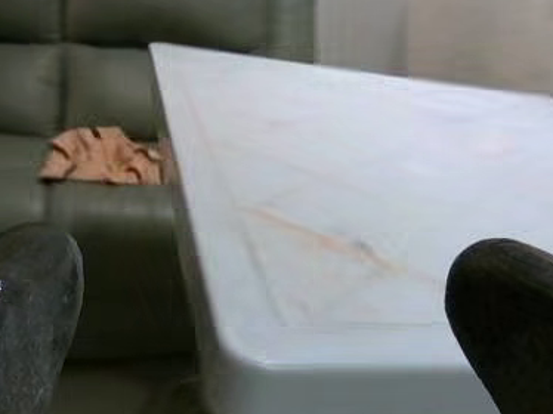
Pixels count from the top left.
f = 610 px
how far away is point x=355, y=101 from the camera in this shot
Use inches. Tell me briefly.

32.9 inches from the camera.

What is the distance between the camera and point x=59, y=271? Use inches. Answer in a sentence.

It's about 3.4 inches away.

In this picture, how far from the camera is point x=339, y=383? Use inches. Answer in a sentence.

The depth is 11.9 inches.

